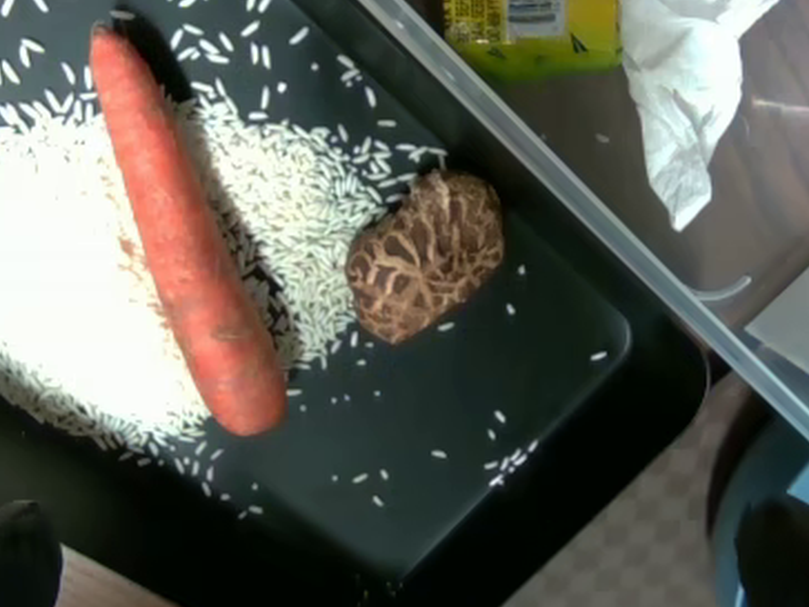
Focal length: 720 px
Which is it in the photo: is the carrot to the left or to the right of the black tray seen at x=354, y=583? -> left
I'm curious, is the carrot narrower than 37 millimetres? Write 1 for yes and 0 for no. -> 1
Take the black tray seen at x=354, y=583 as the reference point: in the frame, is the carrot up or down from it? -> up
